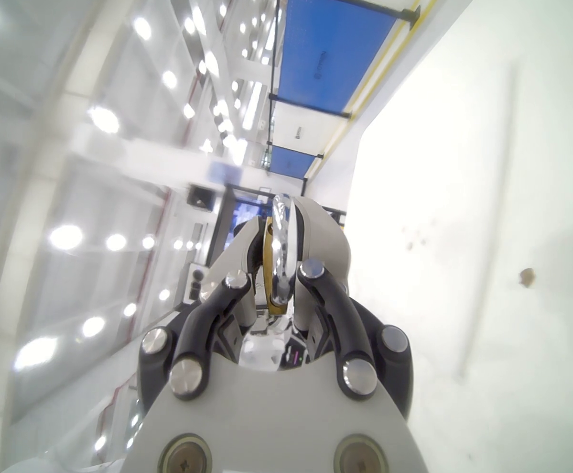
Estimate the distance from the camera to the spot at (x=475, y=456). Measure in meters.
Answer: 0.16
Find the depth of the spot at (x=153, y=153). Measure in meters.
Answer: 3.26
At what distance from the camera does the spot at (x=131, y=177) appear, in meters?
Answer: 3.20
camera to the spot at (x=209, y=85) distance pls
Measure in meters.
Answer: 4.30
